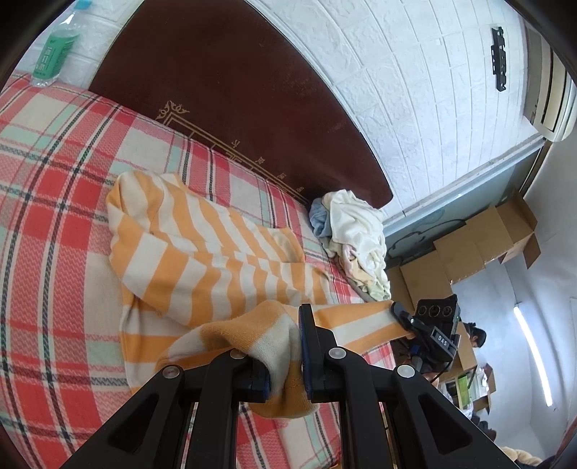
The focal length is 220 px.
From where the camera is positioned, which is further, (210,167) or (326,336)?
(210,167)

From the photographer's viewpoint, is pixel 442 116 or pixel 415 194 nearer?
pixel 442 116

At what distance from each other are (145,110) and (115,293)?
1.018ft

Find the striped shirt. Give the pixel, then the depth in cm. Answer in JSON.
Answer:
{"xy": [202, 245], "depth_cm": 25.7}

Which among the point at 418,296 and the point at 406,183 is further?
the point at 418,296

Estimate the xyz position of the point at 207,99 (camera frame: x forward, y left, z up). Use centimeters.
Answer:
(28.8, 13.8, 25.8)

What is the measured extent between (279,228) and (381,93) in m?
0.38

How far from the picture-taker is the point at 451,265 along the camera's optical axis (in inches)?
43.06

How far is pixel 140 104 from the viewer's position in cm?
24.4

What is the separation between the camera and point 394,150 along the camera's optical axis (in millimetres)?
532

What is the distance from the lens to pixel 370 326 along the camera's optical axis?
0.23m

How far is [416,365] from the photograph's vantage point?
0.27 metres

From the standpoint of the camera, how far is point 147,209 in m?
0.20

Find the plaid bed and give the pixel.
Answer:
(54, 180)

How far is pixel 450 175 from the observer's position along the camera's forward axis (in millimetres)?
692

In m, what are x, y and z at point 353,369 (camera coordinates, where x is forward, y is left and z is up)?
(0.069, -0.023, -0.041)

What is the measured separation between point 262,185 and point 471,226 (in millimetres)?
1343

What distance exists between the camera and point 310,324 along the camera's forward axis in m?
0.10

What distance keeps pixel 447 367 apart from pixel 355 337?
0.20 metres
